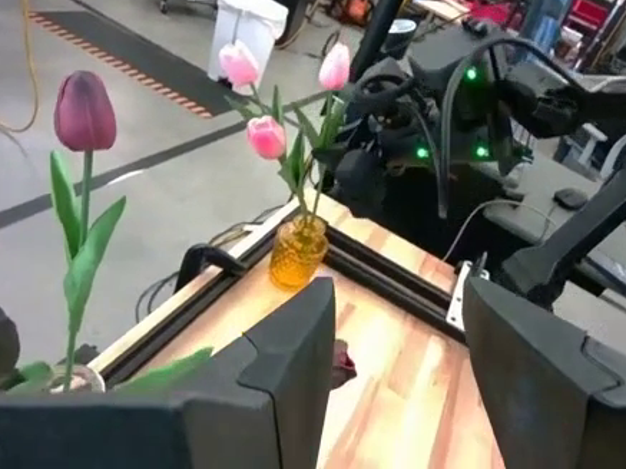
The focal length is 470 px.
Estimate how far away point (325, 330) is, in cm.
8.7
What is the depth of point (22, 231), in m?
1.618
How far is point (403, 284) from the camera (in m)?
0.743
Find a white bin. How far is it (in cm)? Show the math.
Location: (251, 16)
Endpoints: (215, 29), (277, 39)
Span in pixels = √((277 − 215)² + (39 − 29)²) = 63 px
Physical span ≈ 43.1 cm
Distance = focal length × physical span ÷ span in pixels = 470 × 43.1 ÷ 63 = 321.5 cm
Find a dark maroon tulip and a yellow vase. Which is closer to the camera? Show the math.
Dark maroon tulip: pixel (83, 116), depth ≈ 26.3 cm
Yellow vase: pixel (300, 247), depth ≈ 62.6 cm
Depths: 26.3 < 62.6
Closer to the camera: dark maroon tulip
